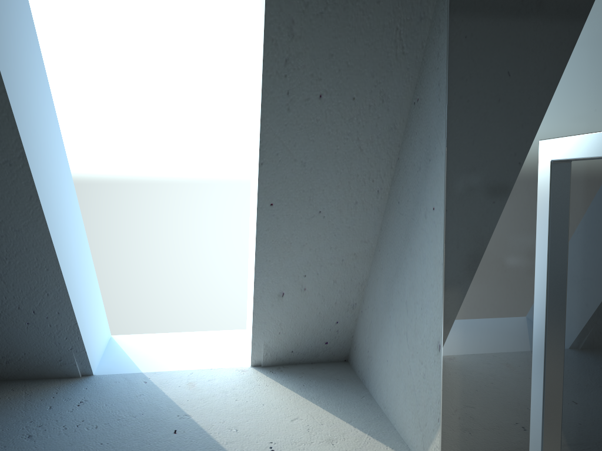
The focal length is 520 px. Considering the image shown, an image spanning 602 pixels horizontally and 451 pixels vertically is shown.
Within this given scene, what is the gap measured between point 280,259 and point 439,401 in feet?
2.51

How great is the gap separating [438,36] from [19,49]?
1.14m

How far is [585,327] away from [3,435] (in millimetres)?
1729

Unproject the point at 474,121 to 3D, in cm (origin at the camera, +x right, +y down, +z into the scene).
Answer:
(38, -23, 115)

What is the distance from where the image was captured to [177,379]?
2.16 meters

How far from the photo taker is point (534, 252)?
936 mm

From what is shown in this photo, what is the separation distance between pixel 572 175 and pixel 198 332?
2.11m

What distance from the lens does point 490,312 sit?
3.59ft

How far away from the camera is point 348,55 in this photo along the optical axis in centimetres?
141

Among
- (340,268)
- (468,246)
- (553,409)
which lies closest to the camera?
(553,409)

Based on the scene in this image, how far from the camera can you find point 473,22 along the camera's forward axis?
114 centimetres

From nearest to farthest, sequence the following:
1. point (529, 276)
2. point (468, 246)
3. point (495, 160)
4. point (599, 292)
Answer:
1. point (599, 292)
2. point (529, 276)
3. point (495, 160)
4. point (468, 246)

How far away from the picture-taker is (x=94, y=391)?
6.68ft

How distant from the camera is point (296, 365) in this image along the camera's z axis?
7.60 ft

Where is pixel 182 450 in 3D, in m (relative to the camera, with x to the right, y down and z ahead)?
(-0.36, 0.68, 1.58)

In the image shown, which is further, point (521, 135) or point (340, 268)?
point (340, 268)

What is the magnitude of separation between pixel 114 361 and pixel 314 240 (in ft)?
3.75

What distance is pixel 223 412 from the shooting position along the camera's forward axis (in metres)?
1.84

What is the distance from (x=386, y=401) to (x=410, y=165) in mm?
834

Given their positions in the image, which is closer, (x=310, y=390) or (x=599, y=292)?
(x=599, y=292)

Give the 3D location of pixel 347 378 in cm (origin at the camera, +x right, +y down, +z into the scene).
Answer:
(19, 63, 216)

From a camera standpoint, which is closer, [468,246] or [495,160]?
[495,160]

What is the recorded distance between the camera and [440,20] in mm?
1318
